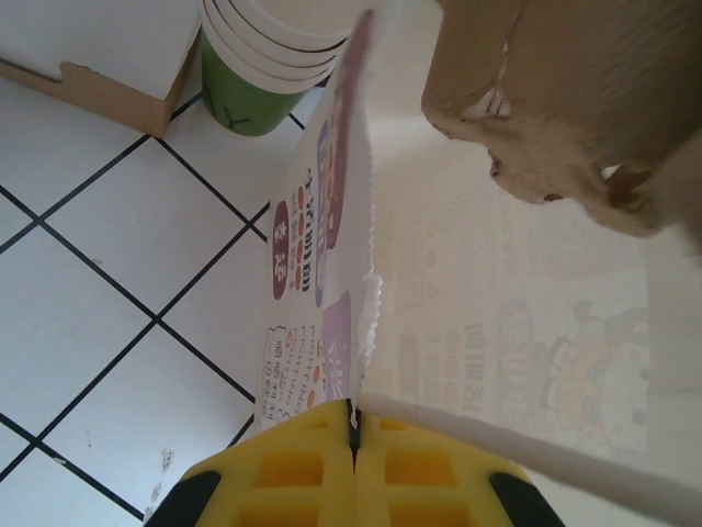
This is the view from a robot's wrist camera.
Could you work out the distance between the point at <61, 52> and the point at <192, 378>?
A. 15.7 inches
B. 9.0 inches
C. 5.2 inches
B
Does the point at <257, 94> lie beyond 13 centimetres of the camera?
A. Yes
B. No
A
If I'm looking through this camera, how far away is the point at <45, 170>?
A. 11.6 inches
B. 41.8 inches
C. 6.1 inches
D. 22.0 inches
A
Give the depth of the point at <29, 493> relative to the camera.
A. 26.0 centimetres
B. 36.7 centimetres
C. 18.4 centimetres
A
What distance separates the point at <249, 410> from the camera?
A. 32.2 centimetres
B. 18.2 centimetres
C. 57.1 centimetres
A
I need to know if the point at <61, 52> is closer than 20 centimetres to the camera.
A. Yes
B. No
B
